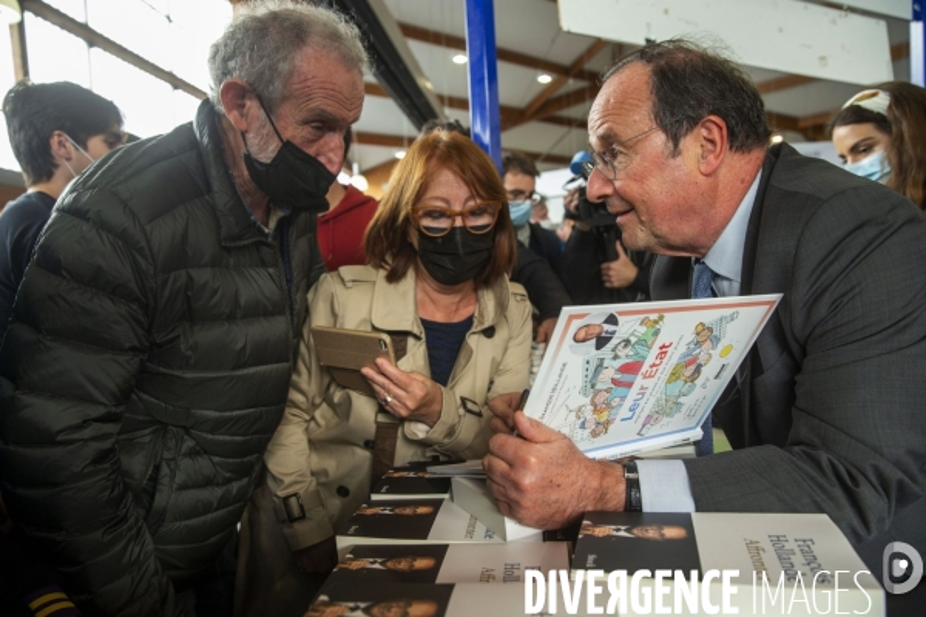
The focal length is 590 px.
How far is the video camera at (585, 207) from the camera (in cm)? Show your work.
Endpoints: (577, 151), (604, 227)
Actual span: about 34.0 cm
Apparent span = sqrt((604 - 577)^2 + (227 - 151)^2) = 81 px
Distance from the camera = focal length * actual span / apparent span = 590 * 34.0 / 81 = 247.7 cm
